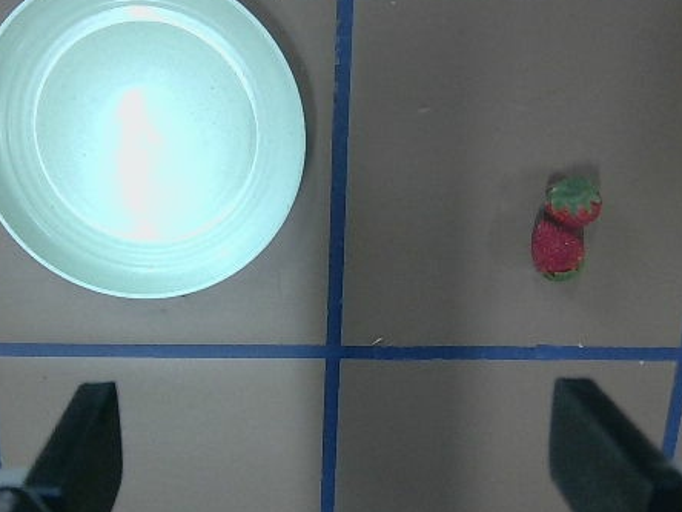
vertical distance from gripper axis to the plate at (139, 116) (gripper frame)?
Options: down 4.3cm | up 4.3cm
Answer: up 4.3cm
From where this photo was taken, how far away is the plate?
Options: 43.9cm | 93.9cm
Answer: 43.9cm
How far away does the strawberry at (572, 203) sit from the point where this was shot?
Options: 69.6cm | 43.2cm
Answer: 43.2cm
